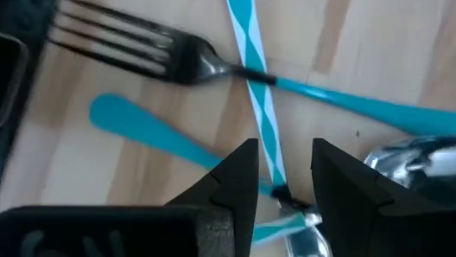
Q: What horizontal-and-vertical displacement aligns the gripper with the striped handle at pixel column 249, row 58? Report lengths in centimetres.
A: Left: 1.6 centimetres, up: 2.8 centimetres.
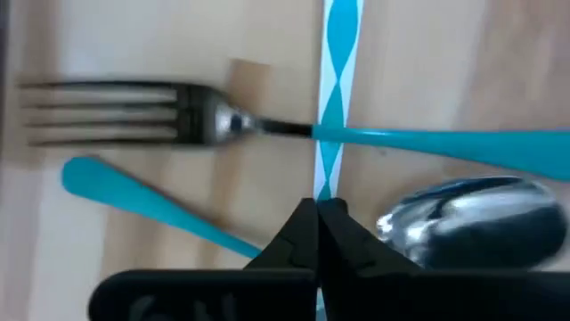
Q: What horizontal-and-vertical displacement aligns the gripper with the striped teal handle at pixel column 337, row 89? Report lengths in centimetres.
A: Right: 0.5 centimetres, up: 4.4 centimetres.
